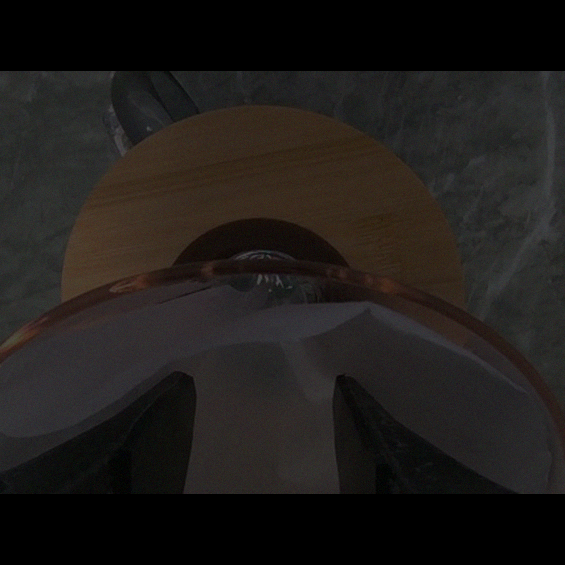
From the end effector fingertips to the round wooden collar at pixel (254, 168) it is six centimetres.
